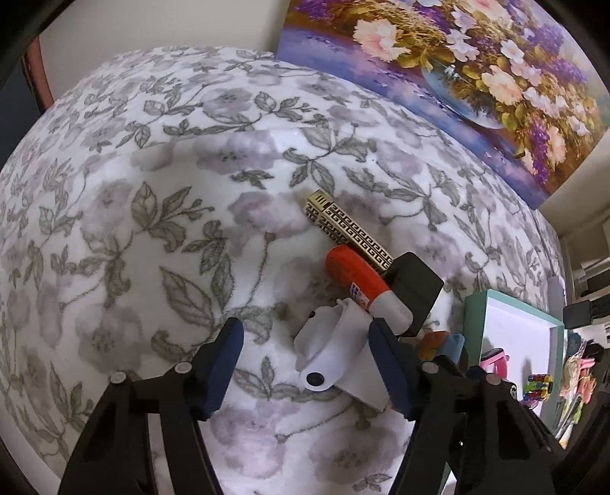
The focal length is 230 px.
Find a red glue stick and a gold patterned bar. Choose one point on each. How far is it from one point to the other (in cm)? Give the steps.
Red glue stick: at (346, 267), depth ≈ 15.6 cm
Gold patterned bar: at (325, 213), depth ≈ 17.2 cm
Offset in the image plane ≈ 4.1 cm
Depth offset = 17.2 − 15.6 = 1.6 cm
Distance = √(offset in the image plane² + depth offset²) = √(4.1² + 1.6²) = 4.4 cm
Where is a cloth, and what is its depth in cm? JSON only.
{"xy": [153, 198], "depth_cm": 16.8}
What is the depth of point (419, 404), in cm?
6.1
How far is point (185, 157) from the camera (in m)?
0.184
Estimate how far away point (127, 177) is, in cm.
16.7
